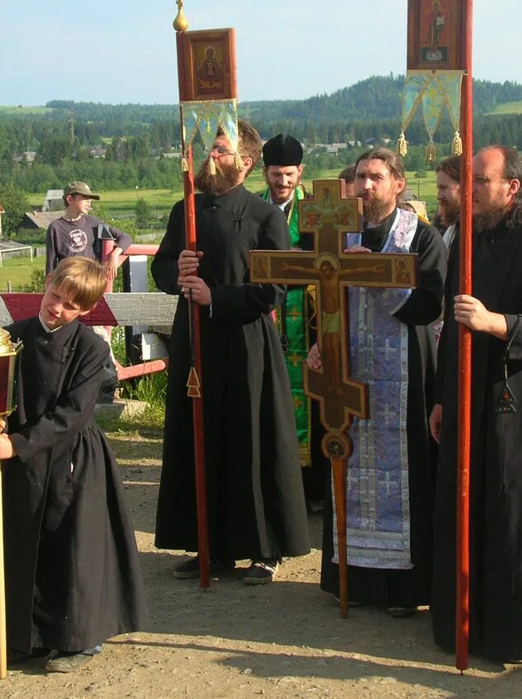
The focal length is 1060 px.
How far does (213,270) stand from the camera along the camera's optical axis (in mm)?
5312

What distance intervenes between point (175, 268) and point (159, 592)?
160 cm

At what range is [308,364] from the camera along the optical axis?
486 centimetres

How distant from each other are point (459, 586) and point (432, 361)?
1.16 m

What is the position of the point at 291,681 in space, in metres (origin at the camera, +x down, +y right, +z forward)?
(1.30, 0.12, 4.27)

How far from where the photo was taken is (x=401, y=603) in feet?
16.0

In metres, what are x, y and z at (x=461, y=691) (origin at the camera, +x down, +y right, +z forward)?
(1.30, 0.76, 4.11)

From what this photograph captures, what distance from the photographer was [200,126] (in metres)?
4.98

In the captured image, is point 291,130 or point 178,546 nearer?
point 178,546

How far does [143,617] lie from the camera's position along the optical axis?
4.54 m

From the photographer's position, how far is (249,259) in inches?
199

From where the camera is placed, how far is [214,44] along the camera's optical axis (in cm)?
494

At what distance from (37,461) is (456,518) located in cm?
170

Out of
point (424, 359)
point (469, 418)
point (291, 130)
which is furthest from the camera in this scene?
point (291, 130)

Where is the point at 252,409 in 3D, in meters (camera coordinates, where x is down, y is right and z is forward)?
(0.30, -0.04, 5.31)

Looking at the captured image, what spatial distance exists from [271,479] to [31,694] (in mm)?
1644

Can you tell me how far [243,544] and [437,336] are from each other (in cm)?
185

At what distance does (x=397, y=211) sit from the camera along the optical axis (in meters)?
4.93

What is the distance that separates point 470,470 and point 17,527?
1.84 metres

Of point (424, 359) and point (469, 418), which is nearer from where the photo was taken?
point (469, 418)

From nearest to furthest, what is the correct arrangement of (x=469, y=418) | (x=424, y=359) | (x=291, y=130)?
(x=469, y=418) → (x=424, y=359) → (x=291, y=130)

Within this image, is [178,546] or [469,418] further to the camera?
[178,546]

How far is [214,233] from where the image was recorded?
532cm
